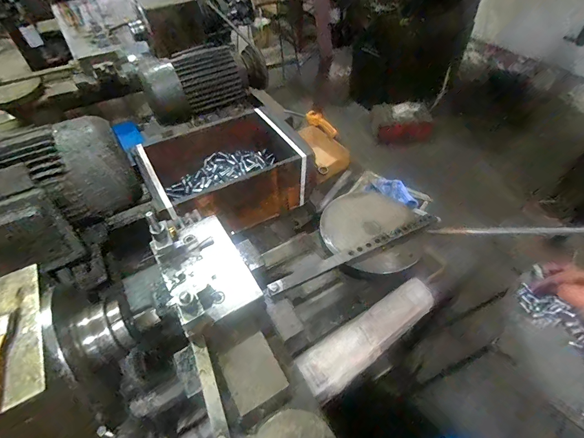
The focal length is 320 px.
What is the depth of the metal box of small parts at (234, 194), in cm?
76.9
